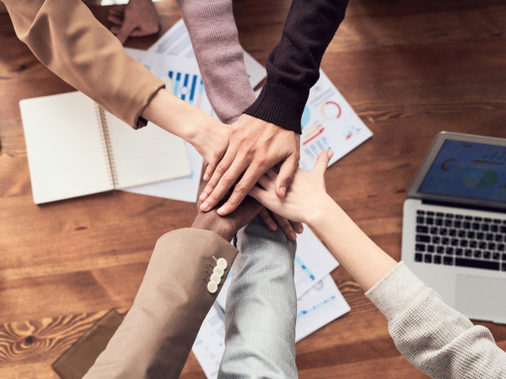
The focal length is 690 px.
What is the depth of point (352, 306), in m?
1.160
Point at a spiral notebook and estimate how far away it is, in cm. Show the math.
Position in the image: (92, 149)
Edge pixels: (24, 136), (188, 164)
Span in the image = √((188 - 24)² + (164 - 136)²) = 166 px
Physical span ≈ 28.4 cm
Distance = focal length · physical span / span in the image = 690 · 28.4 / 166 = 118.0 cm
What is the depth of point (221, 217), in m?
1.030
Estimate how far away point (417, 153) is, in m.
1.204
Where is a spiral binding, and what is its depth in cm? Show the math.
Position in the image: (106, 146)
Edge pixels: (97, 104), (115, 188)
Span in the image = √((115 - 97)² + (188 - 104)²) = 86 px
Physical span ≈ 14.6 cm
Distance = focal length · physical span / span in the image = 690 · 14.6 / 86 = 117.1 cm
